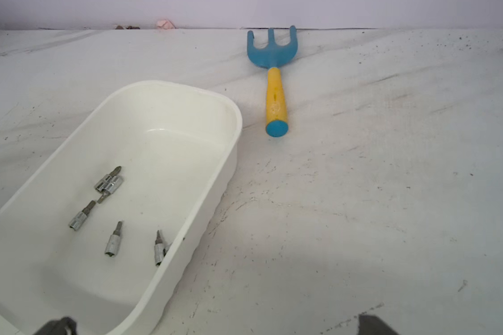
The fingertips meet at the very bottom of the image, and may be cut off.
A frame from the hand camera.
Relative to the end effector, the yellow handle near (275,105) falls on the right.
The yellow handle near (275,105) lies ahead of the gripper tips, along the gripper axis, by 27.9 centimetres.
